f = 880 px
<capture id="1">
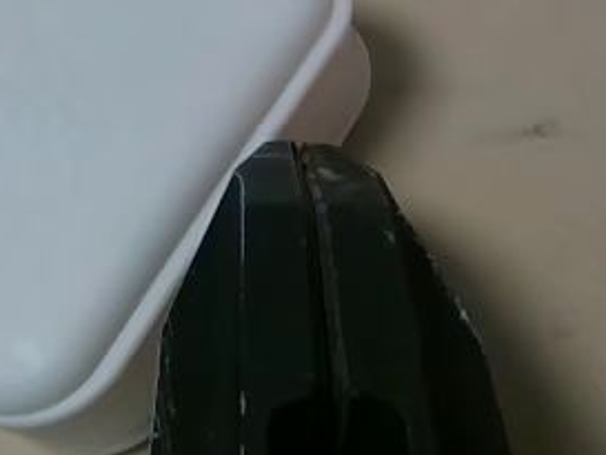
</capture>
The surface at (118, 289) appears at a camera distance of 4.5 inches.
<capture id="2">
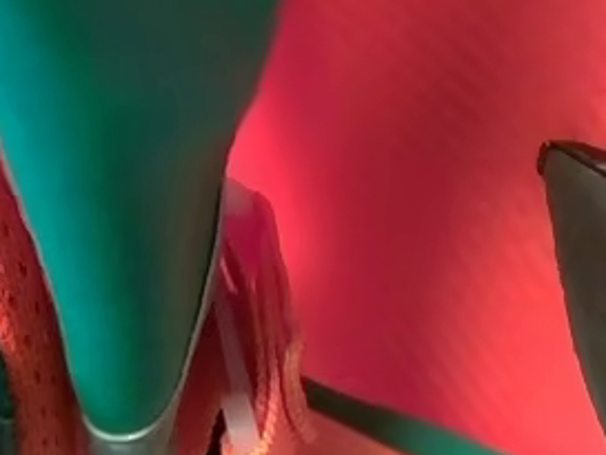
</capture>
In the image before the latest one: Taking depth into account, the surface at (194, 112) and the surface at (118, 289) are 1.1 inches apart.
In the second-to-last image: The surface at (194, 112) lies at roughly 4.8 inches from the camera.
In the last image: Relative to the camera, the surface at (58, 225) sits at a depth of 3.1 inches.
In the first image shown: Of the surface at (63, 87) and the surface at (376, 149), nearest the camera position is the surface at (63, 87).
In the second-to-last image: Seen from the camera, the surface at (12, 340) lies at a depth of 4.5 inches.
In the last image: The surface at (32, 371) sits 3.6 inches from the camera.
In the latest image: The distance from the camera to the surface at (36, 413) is 3.7 inches.
